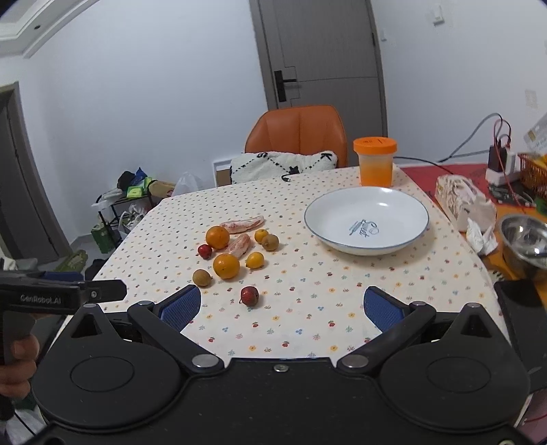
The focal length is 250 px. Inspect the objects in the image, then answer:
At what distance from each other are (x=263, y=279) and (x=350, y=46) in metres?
1.828

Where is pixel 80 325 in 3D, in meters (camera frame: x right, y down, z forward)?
(-0.070, 0.034, 0.063)

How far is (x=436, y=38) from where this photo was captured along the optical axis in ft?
2.595

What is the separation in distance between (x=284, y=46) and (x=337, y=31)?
0.403m

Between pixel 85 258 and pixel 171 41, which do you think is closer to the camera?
pixel 171 41

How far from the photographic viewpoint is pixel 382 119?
172.5 centimetres

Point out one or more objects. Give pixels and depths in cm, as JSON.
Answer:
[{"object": "empty white bowl", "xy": [367, 224], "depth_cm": 42.4}, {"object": "tissue pack", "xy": [462, 200], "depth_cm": 35.0}]

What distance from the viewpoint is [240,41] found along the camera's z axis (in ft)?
4.763

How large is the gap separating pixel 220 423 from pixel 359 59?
79.02 inches

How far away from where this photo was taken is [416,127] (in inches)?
50.89

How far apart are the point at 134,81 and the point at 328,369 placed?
7.305ft

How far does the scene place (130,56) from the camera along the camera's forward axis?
4.675 feet

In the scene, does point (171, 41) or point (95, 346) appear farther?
point (171, 41)

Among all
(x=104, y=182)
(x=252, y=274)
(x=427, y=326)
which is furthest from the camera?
(x=104, y=182)

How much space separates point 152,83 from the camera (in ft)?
5.129

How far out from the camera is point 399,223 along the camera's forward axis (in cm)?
40.2

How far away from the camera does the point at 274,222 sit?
1.624 ft

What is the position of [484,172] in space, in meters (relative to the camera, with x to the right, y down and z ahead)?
(0.596, -0.157, 0.563)
